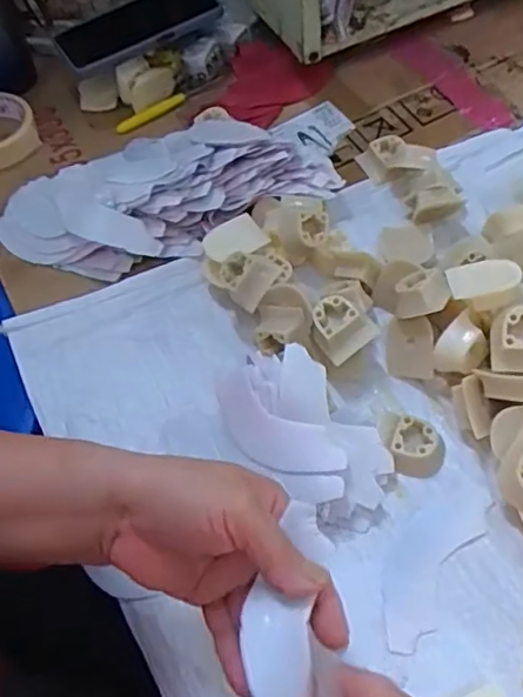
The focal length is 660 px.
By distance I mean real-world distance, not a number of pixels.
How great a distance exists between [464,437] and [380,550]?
0.104 metres

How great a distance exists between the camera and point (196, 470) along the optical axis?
344 millimetres

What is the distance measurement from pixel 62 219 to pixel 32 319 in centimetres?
9.2

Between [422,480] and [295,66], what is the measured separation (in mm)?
461

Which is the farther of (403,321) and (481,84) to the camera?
(481,84)

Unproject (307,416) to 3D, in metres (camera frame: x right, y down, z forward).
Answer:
(0.031, 0.046, 0.453)

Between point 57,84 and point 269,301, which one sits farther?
point 57,84

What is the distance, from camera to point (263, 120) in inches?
25.92

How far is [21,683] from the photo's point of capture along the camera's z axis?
415mm

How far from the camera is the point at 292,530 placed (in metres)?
0.344

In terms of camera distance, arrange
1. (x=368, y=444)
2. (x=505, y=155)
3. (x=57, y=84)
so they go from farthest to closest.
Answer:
(x=57, y=84) → (x=505, y=155) → (x=368, y=444)

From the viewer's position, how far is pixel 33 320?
0.540 metres

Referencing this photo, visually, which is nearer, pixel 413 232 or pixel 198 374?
pixel 198 374

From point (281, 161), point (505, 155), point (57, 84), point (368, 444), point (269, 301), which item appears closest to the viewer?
point (368, 444)

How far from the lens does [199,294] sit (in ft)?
1.830

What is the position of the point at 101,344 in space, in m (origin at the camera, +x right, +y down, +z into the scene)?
(-0.126, -0.004, 0.535)

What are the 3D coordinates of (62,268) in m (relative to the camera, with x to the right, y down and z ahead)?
(-0.169, -0.069, 0.571)

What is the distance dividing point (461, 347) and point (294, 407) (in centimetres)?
12.6

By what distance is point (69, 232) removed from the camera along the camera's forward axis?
55.7 centimetres

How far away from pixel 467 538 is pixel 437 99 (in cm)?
43.7

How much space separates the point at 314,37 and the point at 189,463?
0.458 m

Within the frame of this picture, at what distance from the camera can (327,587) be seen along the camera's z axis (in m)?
0.334

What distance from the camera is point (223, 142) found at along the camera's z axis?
1.830 feet
